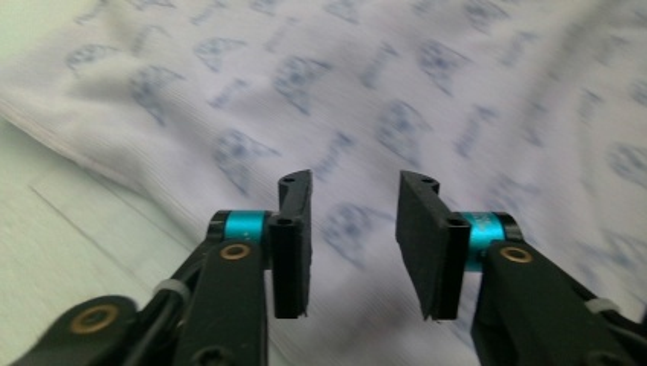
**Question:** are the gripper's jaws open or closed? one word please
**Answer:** open

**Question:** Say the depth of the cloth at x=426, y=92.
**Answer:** About 7.1 in

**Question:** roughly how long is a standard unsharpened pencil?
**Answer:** a standard new pencil is about 19 cm long.

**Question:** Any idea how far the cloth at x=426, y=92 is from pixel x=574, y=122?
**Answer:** About 3.0 in

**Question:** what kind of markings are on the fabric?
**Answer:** small blue printed shapes

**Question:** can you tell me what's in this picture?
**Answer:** a black robot gripper with shiny blue-green bits is held over a pale printed cloth lying on a light surface.

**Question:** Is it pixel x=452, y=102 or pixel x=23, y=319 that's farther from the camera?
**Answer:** Pixel x=452, y=102

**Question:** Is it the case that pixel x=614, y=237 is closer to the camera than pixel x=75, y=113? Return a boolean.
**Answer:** True

